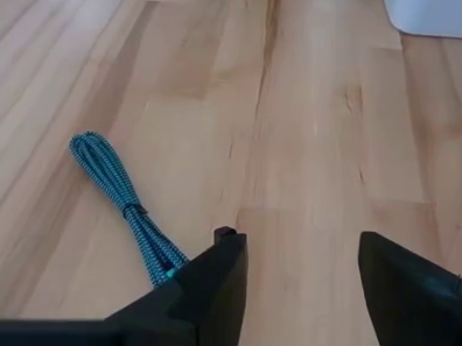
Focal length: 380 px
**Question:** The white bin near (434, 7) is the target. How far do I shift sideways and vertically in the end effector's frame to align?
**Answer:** Move the gripper 15 cm to the right and 10 cm up.

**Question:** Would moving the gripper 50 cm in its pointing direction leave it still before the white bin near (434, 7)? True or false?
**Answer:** False

